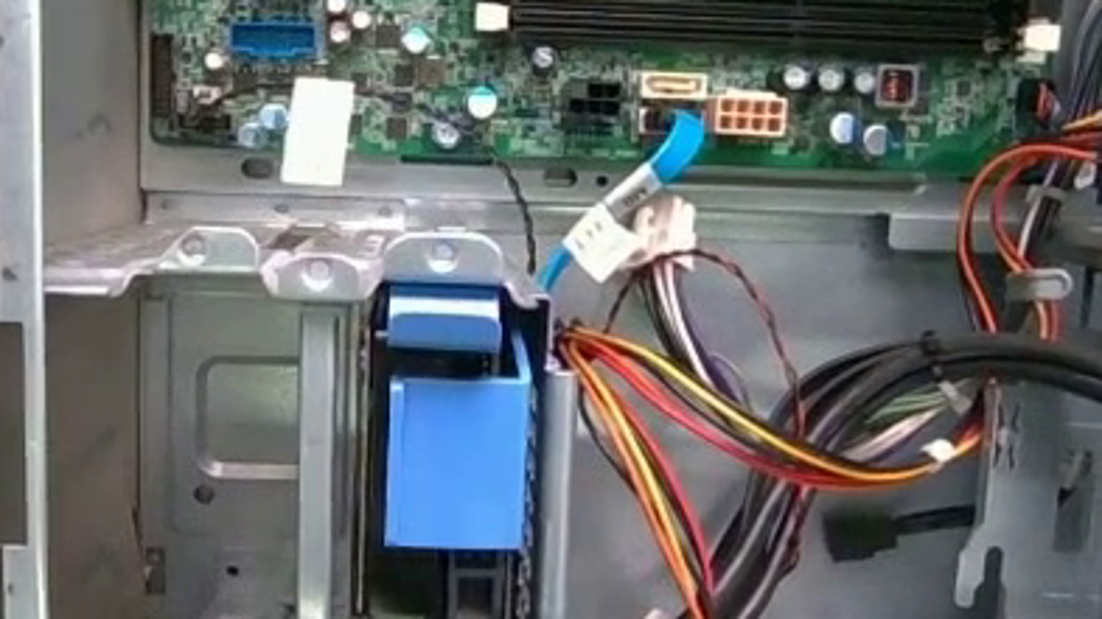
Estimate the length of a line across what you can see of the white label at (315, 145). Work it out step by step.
Actual size ≈ 2.4 cm
Endpoints: (310, 183), (324, 80)
Size in the image = √((324 - 310)² + (183 - 80)²) = 104 px
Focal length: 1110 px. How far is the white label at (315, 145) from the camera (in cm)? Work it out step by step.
Distance = focal length × actual size / size in the image = 1110 × 2.4 / 104 = 25.6 cm
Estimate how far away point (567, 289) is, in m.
0.314
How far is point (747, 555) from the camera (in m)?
0.261
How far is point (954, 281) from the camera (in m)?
0.318
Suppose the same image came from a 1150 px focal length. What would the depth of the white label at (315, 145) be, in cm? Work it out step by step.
Distance = focal length × actual size / size in the image = 1150 × 2.4 / 104 = 26.5 cm
